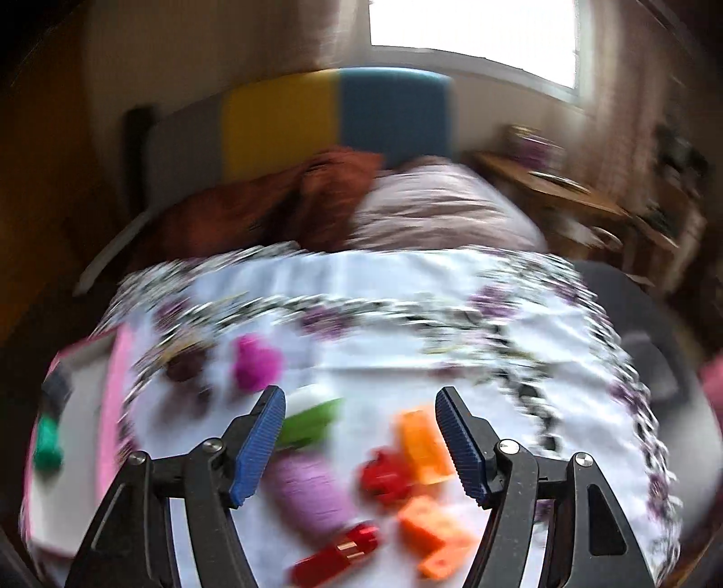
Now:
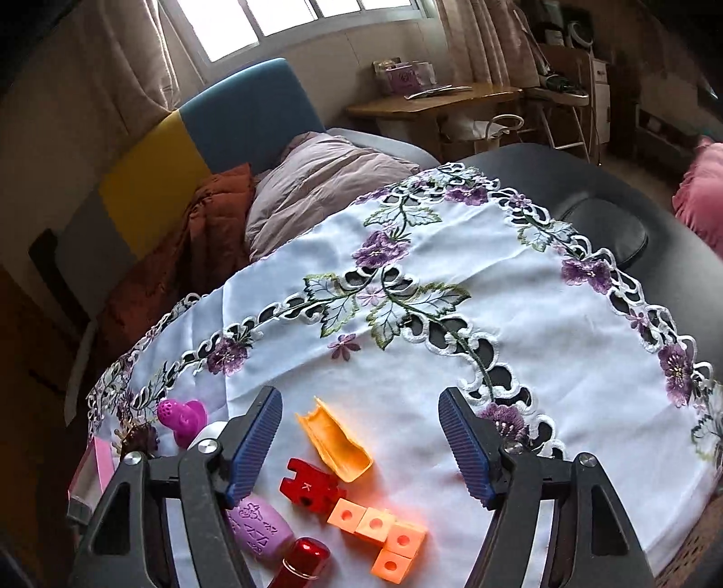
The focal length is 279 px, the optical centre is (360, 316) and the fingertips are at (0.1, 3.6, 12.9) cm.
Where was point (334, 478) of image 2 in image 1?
[414, 475]
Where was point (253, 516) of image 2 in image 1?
[320, 489]
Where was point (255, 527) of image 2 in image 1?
[317, 500]
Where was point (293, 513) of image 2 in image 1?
[360, 497]
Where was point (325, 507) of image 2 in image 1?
[396, 499]
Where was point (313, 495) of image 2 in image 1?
[387, 485]
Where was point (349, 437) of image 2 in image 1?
[437, 445]
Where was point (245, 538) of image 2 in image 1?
[303, 508]
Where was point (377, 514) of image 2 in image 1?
[449, 516]
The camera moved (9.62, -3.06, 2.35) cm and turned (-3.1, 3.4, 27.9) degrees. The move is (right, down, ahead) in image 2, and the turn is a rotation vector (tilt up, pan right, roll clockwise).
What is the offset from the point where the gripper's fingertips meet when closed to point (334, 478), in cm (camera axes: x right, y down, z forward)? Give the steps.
Same point in image 1: (414, 475)
Lens distortion: too large to triangulate
Depth by eye: about 17.0 cm
Right of the camera: about -1.8 cm
Down from the camera: about 11.3 cm
From the fingertips = (right, down, depth) - fingertips = (-1.8, 11.3, 17.0) - (0.1, 3.6, 12.9) = (-1.9, 7.7, 4.1) cm
Between the fingers? no
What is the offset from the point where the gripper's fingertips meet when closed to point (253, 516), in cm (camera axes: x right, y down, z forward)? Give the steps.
Same point in image 1: (320, 489)
Lens distortion: too large to triangulate
Depth by eye: about 15.0 cm
Right of the camera: about -7.6 cm
Down from the camera: about 14.3 cm
From the fingertips = (right, down, depth) - fingertips = (-7.6, 14.3, 15.0) - (0.1, 3.6, 12.9) = (-7.7, 10.7, 2.1) cm
Between the fingers? no
